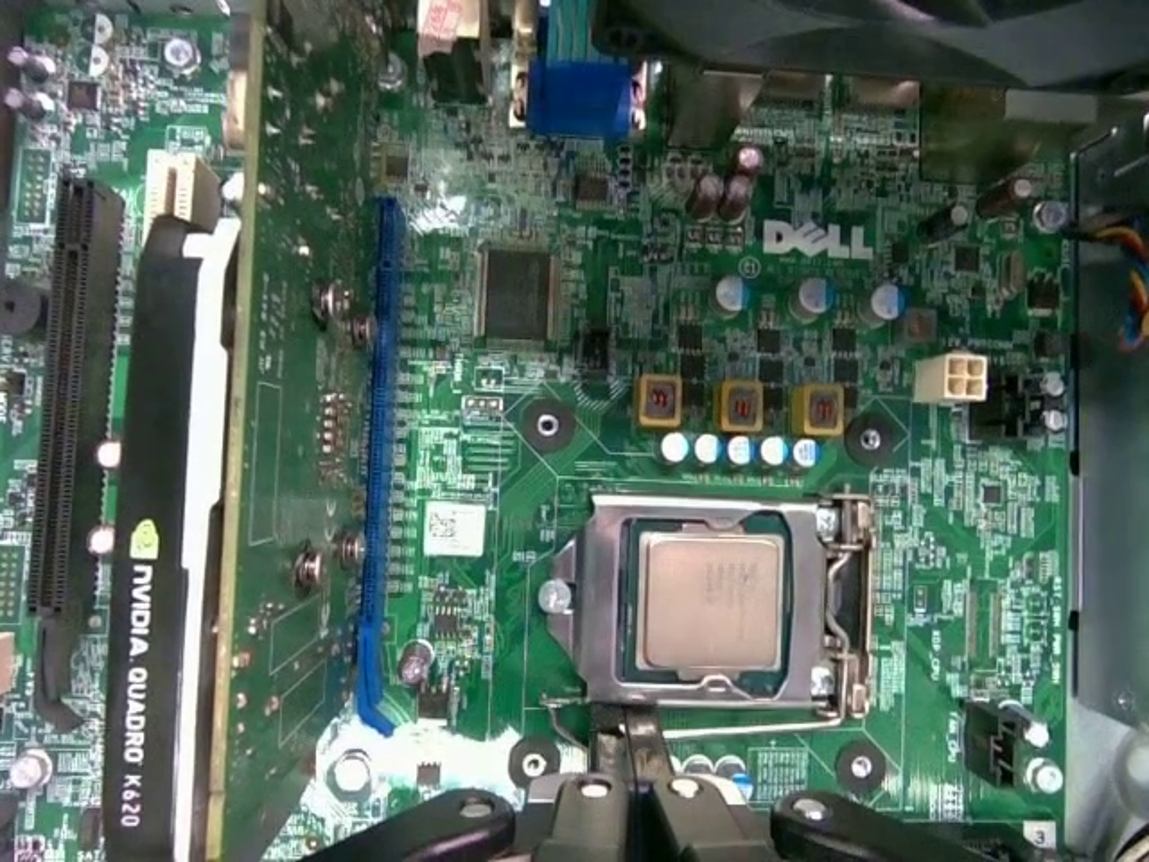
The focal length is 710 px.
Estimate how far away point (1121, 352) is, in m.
0.165
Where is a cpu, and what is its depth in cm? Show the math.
Pixel: (715, 606)
Opposite edges: (640, 605), (781, 607)
Apparent span = sqrt((781 - 640)**2 + (607 - 605)**2) = 141 px
True span ~ 3.2 cm
Distance from the camera = focal length * true span / apparent span = 710 * 3.2 / 141 = 16.1 cm
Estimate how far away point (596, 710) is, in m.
0.151
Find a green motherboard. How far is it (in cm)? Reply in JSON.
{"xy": [539, 521], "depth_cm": 15.9}
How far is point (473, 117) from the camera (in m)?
0.161
